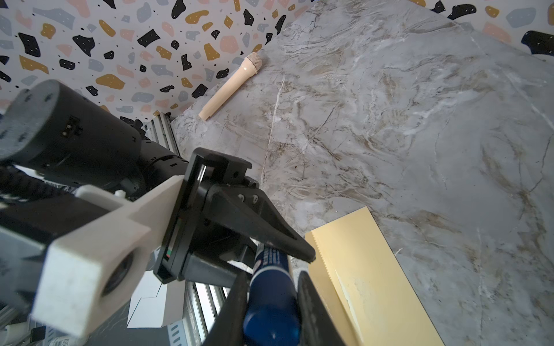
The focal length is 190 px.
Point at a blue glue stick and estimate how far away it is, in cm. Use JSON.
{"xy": [272, 321], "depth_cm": 6.4}
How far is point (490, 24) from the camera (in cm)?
39.7
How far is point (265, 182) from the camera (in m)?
0.443
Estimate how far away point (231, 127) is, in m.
0.538
